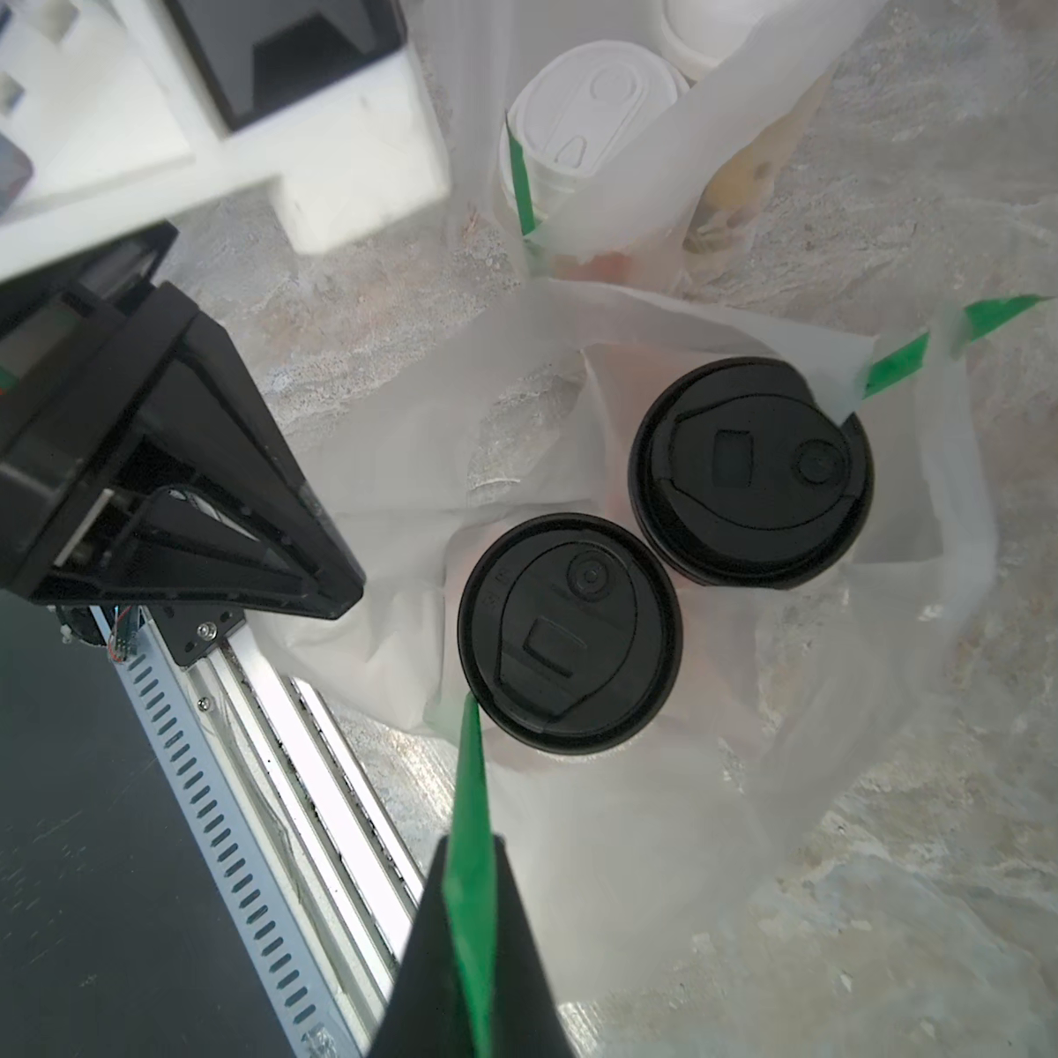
How much is the width of the black lid at <569, 604>?
87mm
What depth does the camera see the black lid at <569, 604> at?
231mm
